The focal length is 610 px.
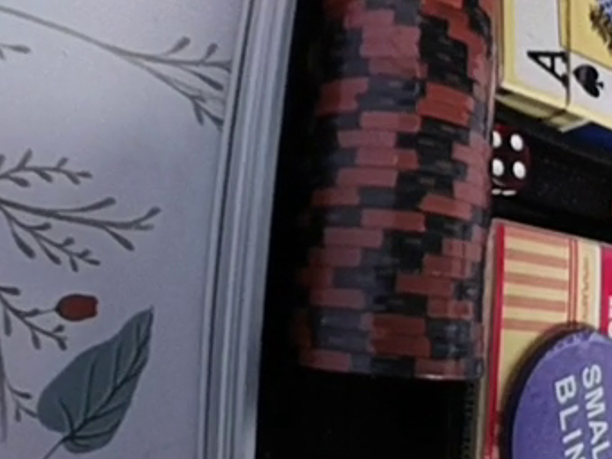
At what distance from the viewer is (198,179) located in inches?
5.21

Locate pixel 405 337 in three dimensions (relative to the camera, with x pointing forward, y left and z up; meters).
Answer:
(0.096, -0.016, -0.017)

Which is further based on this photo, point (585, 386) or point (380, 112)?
point (585, 386)

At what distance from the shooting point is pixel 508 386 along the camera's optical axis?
0.123m

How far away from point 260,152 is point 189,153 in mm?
34

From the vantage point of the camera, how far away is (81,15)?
0.127 meters

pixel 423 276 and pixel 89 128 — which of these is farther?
pixel 89 128

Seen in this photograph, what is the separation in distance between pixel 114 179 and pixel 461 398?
0.286 ft

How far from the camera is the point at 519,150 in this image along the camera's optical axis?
0.139m

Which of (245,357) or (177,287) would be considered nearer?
(245,357)

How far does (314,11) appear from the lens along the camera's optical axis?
0.117 metres

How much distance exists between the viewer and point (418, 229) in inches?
3.91

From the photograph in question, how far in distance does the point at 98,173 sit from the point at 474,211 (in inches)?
3.01

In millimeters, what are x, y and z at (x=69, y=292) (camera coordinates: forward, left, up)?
(119, 49, -12)

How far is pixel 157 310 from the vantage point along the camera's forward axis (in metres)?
0.125

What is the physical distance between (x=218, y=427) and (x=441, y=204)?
53 mm

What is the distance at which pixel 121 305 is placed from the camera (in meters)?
0.123

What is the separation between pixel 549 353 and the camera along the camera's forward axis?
125mm

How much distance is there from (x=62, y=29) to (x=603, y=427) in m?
0.155

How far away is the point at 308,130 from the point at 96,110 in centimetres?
4.9

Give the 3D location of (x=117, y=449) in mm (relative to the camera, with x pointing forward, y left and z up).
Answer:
(117, 40, -44)
